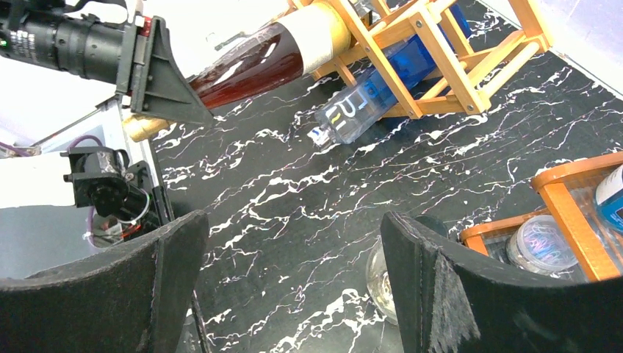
the wine rack at <418, 18> observed depth - 300 mm
fingertips to the white label at <602, 195> - 274 mm
the wine rack at <418, 18> offset left or right - right 112 mm
